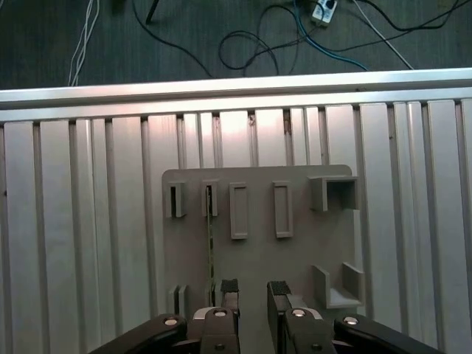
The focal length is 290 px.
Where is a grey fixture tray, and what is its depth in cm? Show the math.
Position in the image: (282, 226)
Endpoints: (165, 263), (354, 257)
Span in the image = sqrt((354 - 165)^2 + (263 - 257)^2) = 189 px
Real span: about 20.4 cm
Distance from the camera = focal length * real span / span in the image = 290 * 20.4 / 189 = 31.3 cm
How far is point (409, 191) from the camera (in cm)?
32.7
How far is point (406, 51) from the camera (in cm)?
119.7
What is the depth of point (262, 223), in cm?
31.4
